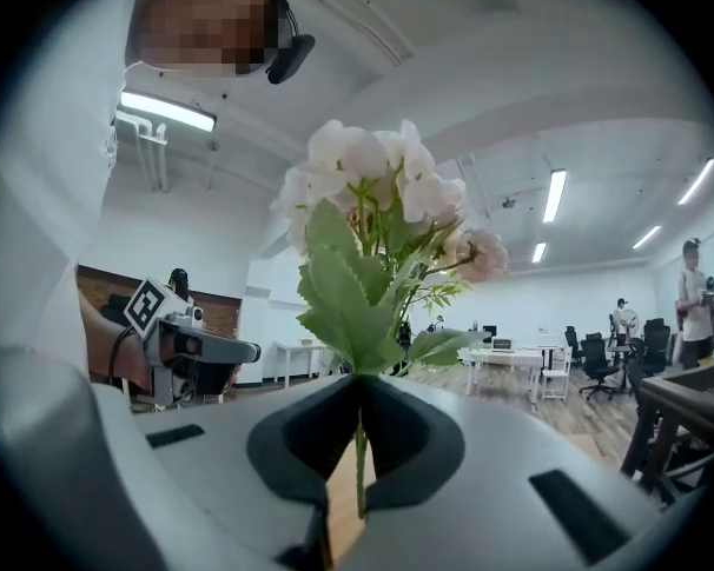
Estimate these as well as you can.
[request] Where along the depth axis is pixel (219,247), counting from the camera?
[reply] about 7.8 feet
[request] Work out how far pixel (225,187) is from the camera's viewpoint.
[reply] about 7.7 feet
[request] What depth would a depth sensor at the camera report for pixel (520,224)?
[reply] about 10.1 feet
[request] Camera-wise, pixel (513,265) or pixel (244,304), which is closer?
[reply] pixel (244,304)
[request] Is pixel (504,212) at a shallower depth than pixel (224,216)?
[reply] no
